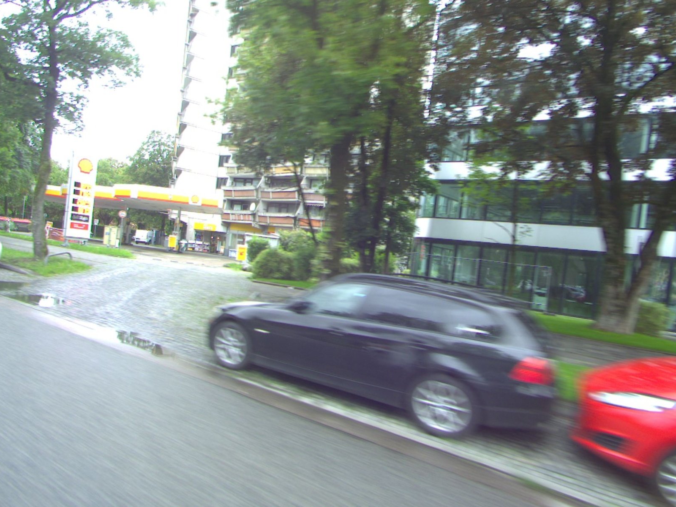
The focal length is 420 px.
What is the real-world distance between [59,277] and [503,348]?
1251cm

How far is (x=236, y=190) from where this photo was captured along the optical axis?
50122 millimetres

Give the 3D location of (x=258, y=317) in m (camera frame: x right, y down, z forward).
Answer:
(-1.01, 0.78, 5.24)

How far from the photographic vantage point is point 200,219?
52463 millimetres

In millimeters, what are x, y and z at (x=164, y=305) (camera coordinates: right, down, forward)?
(-3941, 1133, 9303)

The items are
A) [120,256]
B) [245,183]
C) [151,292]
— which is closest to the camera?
[151,292]

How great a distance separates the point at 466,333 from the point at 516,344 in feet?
1.51

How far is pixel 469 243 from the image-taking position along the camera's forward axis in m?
24.3

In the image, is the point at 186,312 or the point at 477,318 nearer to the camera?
the point at 477,318

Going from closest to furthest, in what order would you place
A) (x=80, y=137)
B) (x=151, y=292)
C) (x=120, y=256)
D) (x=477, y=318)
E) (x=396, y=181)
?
(x=477, y=318)
(x=151, y=292)
(x=396, y=181)
(x=80, y=137)
(x=120, y=256)

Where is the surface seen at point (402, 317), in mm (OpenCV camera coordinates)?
(798, 768, 5241)

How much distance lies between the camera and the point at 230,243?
172 ft

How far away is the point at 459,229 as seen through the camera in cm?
2460

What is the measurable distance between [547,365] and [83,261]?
684 inches

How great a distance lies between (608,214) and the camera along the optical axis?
11564 millimetres

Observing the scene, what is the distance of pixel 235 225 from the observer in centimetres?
5192

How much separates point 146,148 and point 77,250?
48786 mm

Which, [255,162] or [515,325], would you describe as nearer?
[515,325]

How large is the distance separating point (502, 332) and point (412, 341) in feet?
2.86

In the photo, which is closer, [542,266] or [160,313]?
[160,313]

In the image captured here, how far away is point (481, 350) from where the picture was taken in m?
3.96

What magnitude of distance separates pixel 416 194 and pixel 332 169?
15081 mm

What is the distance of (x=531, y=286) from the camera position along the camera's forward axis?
27.8m
